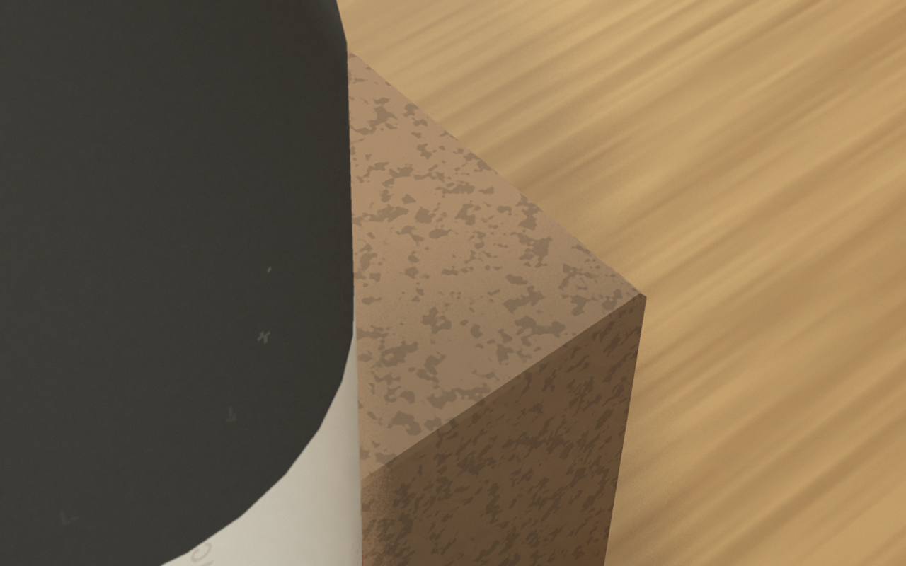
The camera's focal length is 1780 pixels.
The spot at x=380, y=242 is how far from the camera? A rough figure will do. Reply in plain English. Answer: 29 cm, roughly.
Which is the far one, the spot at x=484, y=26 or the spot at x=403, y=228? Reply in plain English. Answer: I'd go with the spot at x=484, y=26.
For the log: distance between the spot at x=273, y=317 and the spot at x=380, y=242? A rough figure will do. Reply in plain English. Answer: Roughly 13 cm in a straight line.
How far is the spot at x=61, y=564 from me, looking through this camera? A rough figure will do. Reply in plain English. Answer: Looks like 17 cm.
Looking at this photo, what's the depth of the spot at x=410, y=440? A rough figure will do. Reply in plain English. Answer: Roughly 26 cm.
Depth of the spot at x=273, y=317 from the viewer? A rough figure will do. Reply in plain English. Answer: It's 16 cm away.
